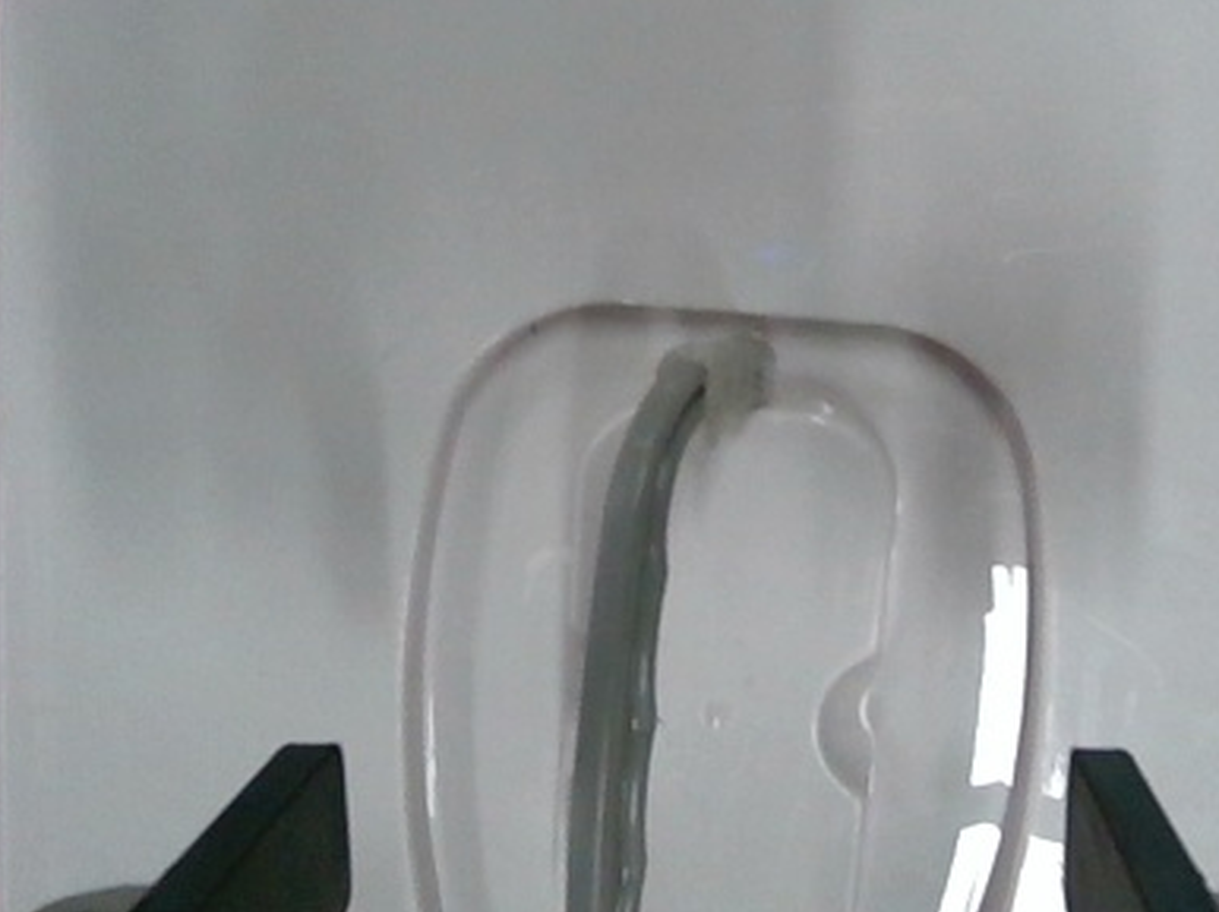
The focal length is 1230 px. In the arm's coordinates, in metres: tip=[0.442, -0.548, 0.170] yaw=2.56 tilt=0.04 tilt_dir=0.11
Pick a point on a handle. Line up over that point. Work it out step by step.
Handle: at (639, 623)
Where the gripper would land: (723, 729)
Gap right in the image ≈ -0.011 m
Gap up in the image ≈ 0.019 m
Image right, in the arm's axes = (cos(yaw), sin(yaw)) = (cos(2.56), sin(2.56)) = (-0.836, 0.549)
Image up, in the arm's axes = (-sin(yaw), cos(yaw)) = (-0.549, -0.836)
Move = gap right · image right + gap up · image up = -0.011 · (-0.836, 0.549) + 0.019 · (-0.549, -0.836) = (-0.001, -0.022) m
Goal = tip + move = (0.442, -0.548) + (-0.001, -0.022) = (0.441, -0.570) m
Length of the move = √((-0.001)² + (-0.022)²) = 0.022 m
Lined up before moving (within 0.02 m)? 0.022 ≥ 0.02, so no
